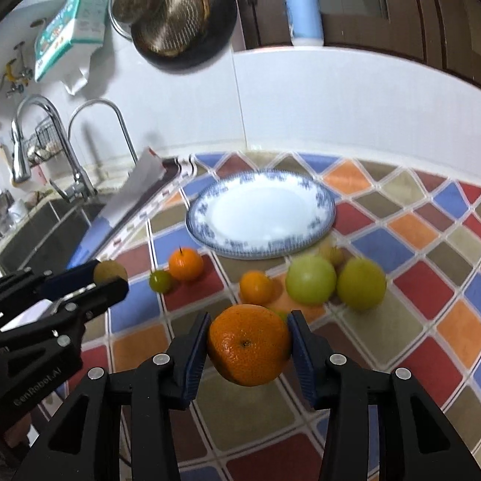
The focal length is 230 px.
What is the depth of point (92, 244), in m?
0.37
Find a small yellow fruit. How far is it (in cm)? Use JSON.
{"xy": [361, 284], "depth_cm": 18.0}
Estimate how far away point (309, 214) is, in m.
0.31
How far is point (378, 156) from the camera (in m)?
0.34
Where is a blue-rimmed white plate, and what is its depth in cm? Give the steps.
Position in the image: (261, 214)
Opposite edges: (186, 222), (334, 207)
Span in the image = √((334 - 186)² + (222 - 207)²) = 149 px
Real span ≈ 21.5 cm
Depth = focal length · real span / span in the image = 230 · 21.5 / 149 = 33.2 cm
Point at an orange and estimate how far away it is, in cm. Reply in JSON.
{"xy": [248, 341], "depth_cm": 9.3}
